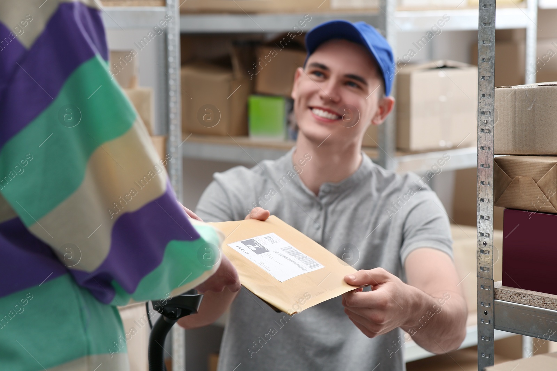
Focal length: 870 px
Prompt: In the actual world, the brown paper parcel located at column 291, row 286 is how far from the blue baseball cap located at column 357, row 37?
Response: ~2.3 feet

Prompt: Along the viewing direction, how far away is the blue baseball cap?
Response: ~6.4 feet

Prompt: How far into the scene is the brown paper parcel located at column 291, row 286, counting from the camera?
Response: ~4.9 feet

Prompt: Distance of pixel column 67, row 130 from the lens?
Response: ~3.9 feet

